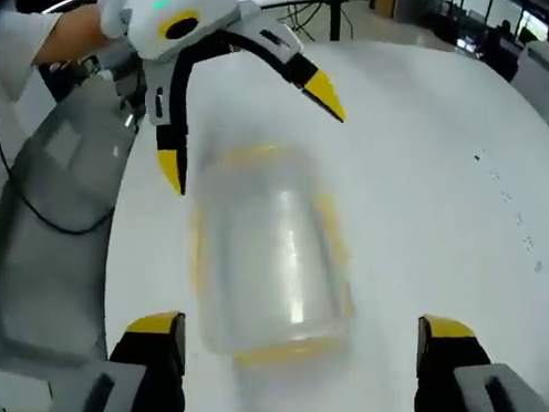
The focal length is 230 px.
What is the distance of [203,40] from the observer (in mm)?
152

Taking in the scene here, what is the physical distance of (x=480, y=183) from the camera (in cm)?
25.4

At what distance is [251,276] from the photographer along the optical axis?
23.1 cm

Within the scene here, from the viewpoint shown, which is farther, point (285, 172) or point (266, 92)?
point (266, 92)

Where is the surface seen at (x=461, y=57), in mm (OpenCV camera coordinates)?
(693, -592, 542)

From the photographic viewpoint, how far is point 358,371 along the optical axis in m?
0.17

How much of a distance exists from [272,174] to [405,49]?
64.5 centimetres

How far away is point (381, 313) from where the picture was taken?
0.635ft

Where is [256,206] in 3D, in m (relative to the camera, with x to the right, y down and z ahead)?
(-0.021, 0.001, 0.275)

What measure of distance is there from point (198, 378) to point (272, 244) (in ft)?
0.55

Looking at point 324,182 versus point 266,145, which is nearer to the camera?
point 324,182

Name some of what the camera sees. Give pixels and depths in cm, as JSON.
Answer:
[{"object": "container", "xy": [263, 256], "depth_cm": 24.1}]

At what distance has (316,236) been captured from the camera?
0.806ft

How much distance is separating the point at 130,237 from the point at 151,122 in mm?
170

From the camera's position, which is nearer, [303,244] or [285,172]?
[303,244]

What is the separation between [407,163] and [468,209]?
0.11 meters

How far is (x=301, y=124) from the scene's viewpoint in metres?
0.34

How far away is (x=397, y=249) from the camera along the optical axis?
0.739 feet
